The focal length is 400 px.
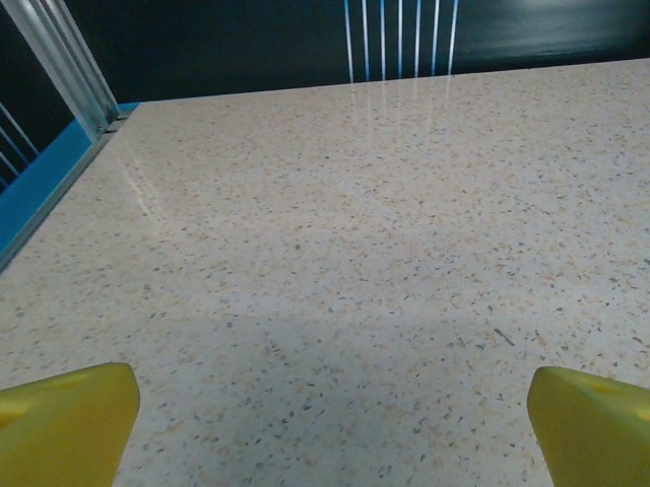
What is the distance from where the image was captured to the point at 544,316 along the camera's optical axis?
213 mm

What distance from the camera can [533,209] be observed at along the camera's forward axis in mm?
269

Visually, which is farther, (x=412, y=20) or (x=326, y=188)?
(x=412, y=20)

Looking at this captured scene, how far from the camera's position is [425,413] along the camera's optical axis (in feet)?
0.607

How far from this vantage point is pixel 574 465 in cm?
7.7

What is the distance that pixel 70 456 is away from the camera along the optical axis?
0.073 m

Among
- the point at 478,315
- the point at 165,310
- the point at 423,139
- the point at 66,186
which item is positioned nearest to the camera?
the point at 478,315

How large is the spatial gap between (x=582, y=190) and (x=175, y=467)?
0.304 metres

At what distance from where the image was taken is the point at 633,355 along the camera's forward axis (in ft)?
0.630

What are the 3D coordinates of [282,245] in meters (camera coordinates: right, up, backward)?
(-0.029, -0.001, -0.274)

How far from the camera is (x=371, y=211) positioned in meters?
0.287

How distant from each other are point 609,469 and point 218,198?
296 mm

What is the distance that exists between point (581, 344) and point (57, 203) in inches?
16.17

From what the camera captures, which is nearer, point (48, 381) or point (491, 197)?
point (48, 381)

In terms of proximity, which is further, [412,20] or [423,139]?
[412,20]

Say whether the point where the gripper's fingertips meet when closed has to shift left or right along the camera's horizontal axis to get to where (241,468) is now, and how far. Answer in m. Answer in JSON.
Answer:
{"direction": "left", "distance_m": 0.039}

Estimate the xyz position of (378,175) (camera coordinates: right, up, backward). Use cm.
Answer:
(4.3, 5.4, -31.6)

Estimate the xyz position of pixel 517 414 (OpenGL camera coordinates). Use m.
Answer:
(0.088, -0.079, -0.180)

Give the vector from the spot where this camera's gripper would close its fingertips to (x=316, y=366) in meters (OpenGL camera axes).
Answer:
(-0.006, -0.031, -0.115)

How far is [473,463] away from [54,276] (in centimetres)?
28.9

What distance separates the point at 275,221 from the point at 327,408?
0.471ft

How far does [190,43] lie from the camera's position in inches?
17.67

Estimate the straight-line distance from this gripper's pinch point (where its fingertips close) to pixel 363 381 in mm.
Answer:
114

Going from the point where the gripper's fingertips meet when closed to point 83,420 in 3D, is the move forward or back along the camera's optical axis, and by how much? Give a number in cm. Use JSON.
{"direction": "back", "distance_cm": 1.7}

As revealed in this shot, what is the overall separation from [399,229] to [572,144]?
16.9 centimetres

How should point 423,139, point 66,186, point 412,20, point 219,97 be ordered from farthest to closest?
point 219,97 → point 412,20 → point 66,186 → point 423,139

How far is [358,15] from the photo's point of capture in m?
0.413
